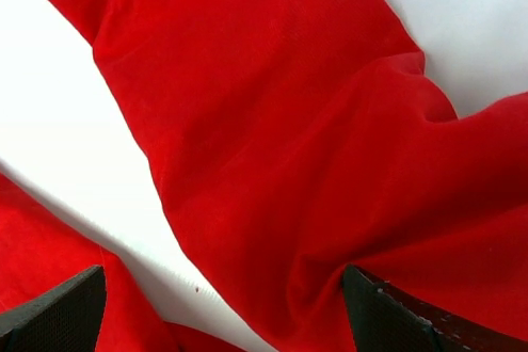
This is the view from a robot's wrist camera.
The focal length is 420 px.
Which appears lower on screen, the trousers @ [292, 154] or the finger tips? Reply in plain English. In the 2D image, the finger tips appear lower than the trousers @ [292, 154].
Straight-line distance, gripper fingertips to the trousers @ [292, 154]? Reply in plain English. The trousers @ [292, 154] is located 8.3 cm from the end effector's fingertips.
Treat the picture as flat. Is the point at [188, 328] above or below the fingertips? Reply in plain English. In the picture, the point at [188, 328] is below the fingertips.
